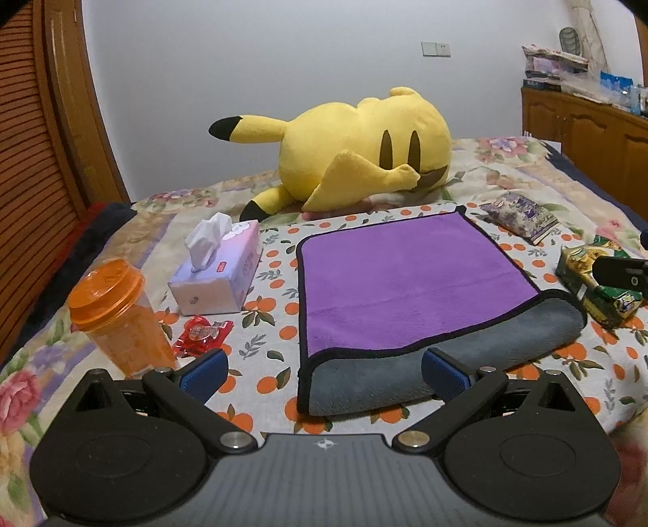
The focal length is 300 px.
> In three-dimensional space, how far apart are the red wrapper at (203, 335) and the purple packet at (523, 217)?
19.9 in
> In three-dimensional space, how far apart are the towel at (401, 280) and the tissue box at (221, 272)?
8.8 in
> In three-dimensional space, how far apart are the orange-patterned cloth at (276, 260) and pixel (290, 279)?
2.6 in
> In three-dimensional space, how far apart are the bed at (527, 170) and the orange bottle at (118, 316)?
38.8 in
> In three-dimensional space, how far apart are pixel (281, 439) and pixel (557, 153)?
47.3 in
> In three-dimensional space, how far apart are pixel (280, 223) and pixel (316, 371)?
16.8 in
